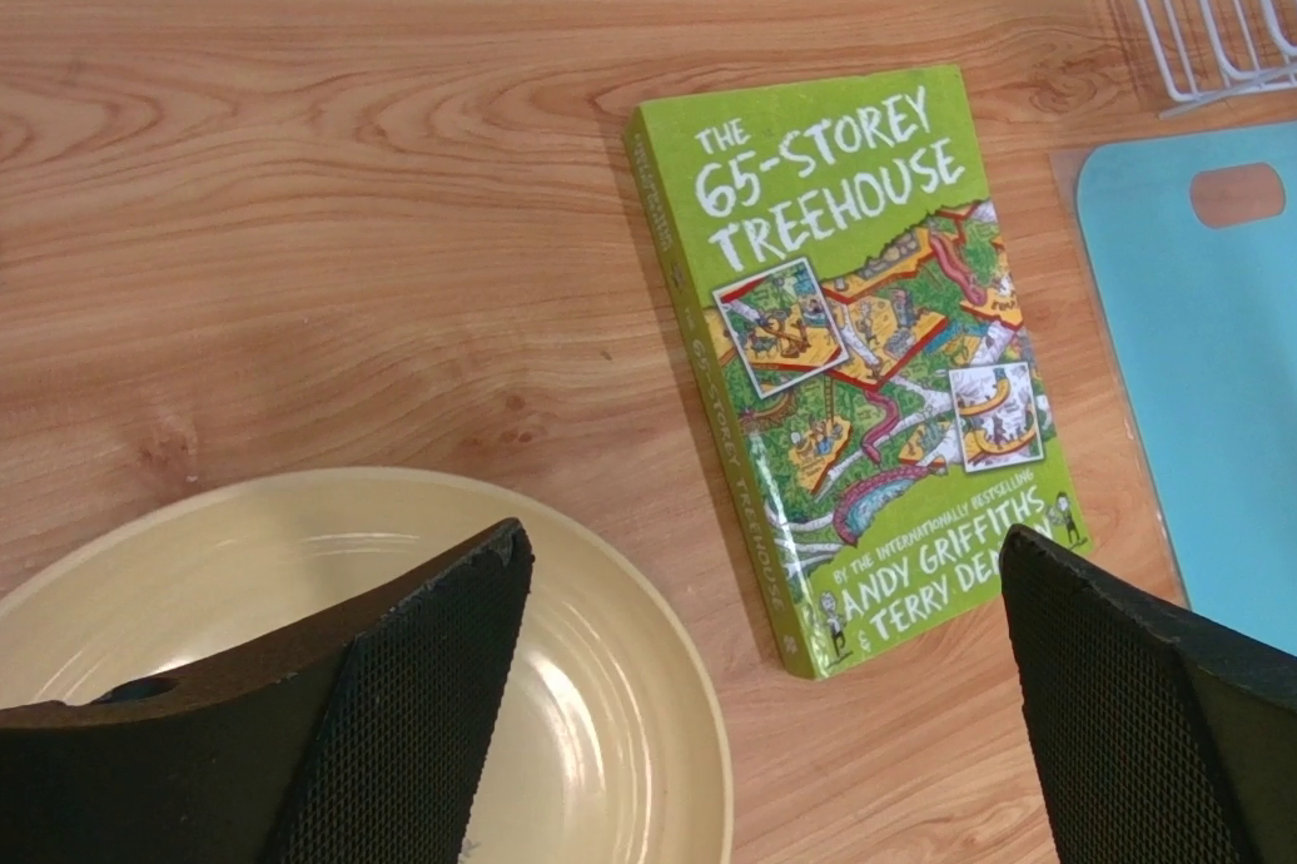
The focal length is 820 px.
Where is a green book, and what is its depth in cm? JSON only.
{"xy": [813, 188], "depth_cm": 28.4}
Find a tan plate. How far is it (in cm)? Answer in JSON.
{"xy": [601, 808], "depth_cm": 24.1}
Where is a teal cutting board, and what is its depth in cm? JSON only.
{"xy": [1258, 329], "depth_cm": 42.5}
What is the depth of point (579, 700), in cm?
24.3
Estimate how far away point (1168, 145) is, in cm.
41.1
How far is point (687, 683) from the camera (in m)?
0.25
